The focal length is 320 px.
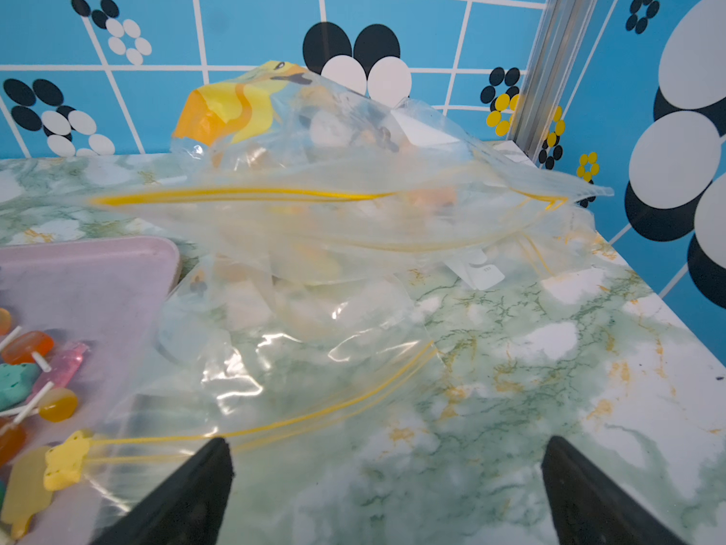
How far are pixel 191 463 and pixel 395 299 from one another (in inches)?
6.07

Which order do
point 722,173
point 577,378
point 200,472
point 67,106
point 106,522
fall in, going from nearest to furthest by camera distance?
point 200,472 < point 106,522 < point 577,378 < point 722,173 < point 67,106

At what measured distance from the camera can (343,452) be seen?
0.168 m

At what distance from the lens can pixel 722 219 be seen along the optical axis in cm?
24.1

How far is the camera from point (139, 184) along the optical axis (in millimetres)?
327

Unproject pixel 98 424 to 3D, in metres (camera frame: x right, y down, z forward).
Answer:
(-0.135, 0.073, 0.173)

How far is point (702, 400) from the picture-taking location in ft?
0.619

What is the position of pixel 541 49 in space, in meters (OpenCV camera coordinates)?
(0.222, -0.258, 0.390)

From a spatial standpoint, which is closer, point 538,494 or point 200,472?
point 200,472

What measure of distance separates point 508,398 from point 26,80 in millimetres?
534

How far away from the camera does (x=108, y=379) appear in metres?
0.190

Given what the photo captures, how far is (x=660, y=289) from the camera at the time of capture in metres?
0.290

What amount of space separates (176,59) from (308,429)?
1.275 feet

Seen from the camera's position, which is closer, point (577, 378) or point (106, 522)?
point (106, 522)

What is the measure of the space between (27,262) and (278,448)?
0.775ft

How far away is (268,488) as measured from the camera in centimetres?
15.7

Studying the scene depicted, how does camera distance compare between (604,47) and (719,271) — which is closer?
(719,271)

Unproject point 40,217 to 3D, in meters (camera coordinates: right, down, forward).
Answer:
(-0.275, -0.044, 0.289)

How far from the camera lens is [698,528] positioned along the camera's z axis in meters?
0.146

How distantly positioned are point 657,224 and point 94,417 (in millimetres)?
447

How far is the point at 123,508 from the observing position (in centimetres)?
14.6

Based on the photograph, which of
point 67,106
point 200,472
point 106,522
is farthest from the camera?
point 67,106

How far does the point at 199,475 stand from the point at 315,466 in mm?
95
